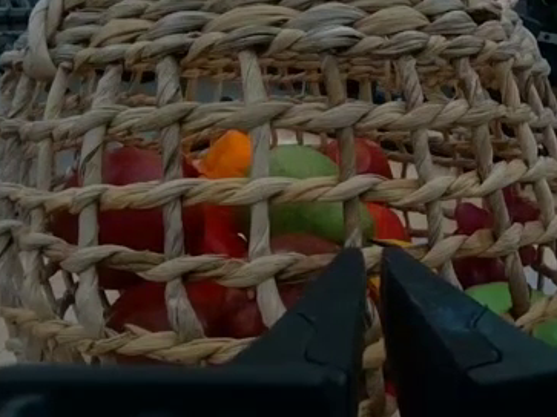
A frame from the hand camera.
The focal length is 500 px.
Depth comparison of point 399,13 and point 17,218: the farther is point 17,218.
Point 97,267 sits 18 cm from the camera.
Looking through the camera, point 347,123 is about 16 cm away.
